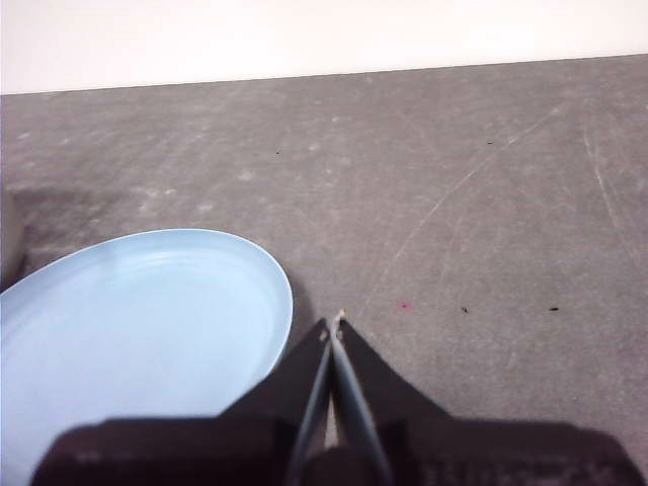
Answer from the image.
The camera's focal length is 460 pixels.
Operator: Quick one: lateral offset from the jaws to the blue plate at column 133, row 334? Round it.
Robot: left by 13 cm
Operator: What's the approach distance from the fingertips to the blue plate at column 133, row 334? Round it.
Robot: 13 cm
